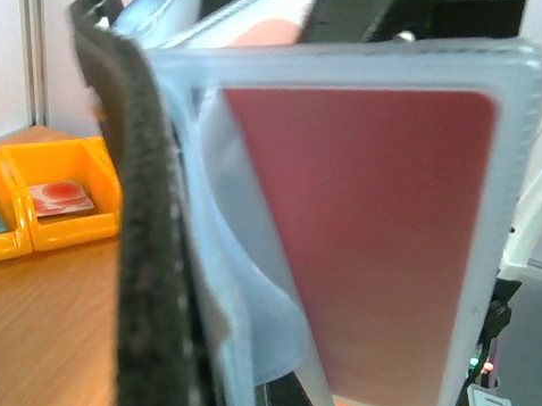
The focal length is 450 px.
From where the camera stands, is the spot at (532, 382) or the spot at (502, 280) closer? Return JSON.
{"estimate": "spot at (502, 280)"}
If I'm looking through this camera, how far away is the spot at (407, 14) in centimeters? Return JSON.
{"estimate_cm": 10.3}
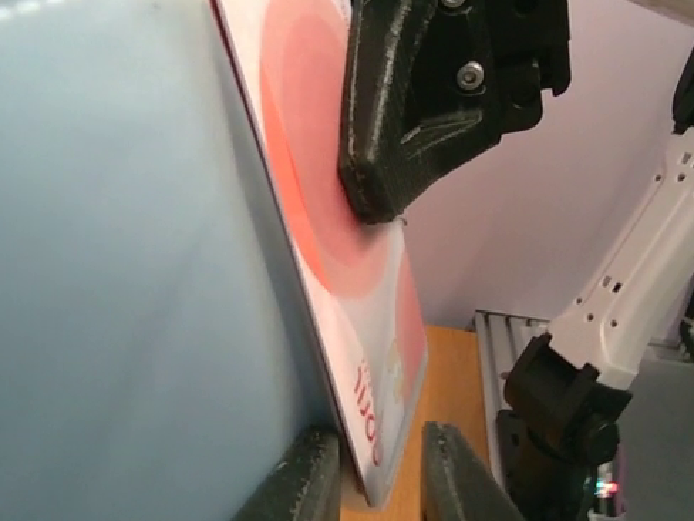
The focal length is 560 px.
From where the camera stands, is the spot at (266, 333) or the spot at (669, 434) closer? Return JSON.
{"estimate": "spot at (266, 333)"}
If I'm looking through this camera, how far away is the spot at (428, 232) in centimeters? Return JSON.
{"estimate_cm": 73.1}
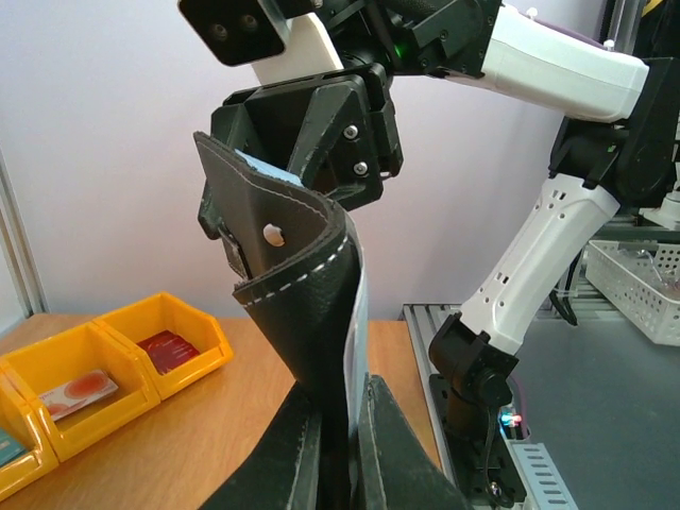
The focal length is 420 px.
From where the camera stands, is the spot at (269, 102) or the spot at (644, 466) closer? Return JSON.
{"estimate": "spot at (269, 102)"}
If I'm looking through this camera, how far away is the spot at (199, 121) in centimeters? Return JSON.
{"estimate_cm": 68.1}
